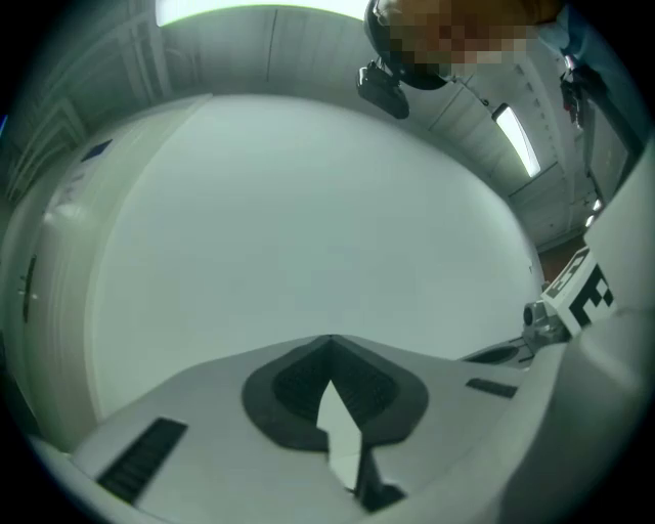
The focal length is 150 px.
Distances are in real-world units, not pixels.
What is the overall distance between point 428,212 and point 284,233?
446 millimetres

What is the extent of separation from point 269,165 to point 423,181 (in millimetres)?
526

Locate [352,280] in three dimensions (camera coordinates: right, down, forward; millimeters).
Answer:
(49, 38, 297)

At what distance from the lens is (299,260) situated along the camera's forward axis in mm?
281

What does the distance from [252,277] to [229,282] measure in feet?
0.132

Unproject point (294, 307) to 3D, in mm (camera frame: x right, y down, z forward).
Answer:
(-57, 79, 255)

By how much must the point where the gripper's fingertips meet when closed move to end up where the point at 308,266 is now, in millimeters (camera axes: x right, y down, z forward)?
(-43, -44, 172)

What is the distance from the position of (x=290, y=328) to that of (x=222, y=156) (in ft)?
1.432

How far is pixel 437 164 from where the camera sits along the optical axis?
588 mm

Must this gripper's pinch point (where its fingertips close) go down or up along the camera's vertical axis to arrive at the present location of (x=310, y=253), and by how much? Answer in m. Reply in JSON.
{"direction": "up", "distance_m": 0.069}

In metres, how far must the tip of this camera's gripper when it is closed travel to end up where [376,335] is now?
0.209

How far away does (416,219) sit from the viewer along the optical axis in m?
0.404

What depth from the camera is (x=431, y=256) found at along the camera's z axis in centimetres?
38.0

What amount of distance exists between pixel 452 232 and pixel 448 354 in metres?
0.389

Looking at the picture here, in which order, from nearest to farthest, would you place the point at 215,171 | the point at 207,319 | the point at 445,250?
the point at 207,319, the point at 215,171, the point at 445,250

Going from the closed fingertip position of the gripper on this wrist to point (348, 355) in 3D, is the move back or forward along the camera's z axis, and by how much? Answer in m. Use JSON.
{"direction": "back", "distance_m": 0.031}

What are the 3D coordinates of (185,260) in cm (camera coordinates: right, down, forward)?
(-25.7, -0.2, 22.2)

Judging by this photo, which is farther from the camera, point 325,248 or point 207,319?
point 325,248

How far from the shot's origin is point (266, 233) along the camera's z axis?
0.279 meters

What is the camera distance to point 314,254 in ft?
0.960

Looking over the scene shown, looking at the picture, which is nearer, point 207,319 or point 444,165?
point 207,319

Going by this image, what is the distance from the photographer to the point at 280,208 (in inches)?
11.91

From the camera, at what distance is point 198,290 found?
0.712 feet

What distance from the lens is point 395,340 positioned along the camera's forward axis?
0.934 feet

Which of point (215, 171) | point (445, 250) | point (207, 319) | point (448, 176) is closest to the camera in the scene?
point (207, 319)

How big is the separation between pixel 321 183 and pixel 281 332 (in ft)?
1.088

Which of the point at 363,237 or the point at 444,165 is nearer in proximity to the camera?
the point at 363,237
